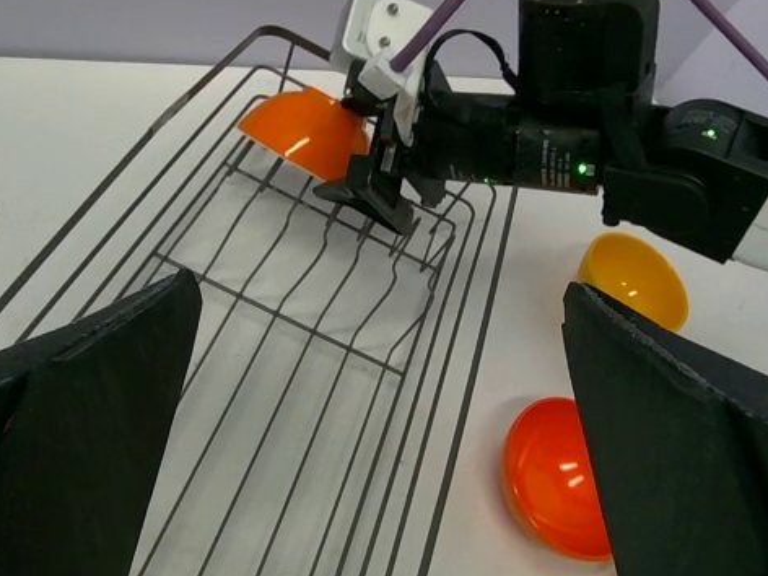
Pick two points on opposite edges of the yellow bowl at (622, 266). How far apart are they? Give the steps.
Real size ≈ 11.0 cm
Edges: (588, 247), (687, 303)
Apparent size = √((687 - 588)² + (303 - 247)²) = 114 px
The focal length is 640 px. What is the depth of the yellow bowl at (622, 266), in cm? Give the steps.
Distance = focal length · real size / apparent size = 640 · 11.0 / 114 = 61.8 cm
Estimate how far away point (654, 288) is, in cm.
63.3
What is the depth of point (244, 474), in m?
0.416
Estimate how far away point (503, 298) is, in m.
0.600
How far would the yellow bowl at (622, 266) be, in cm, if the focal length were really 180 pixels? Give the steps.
Distance = focal length · real size / apparent size = 180 · 11.0 / 114 = 17.4 cm
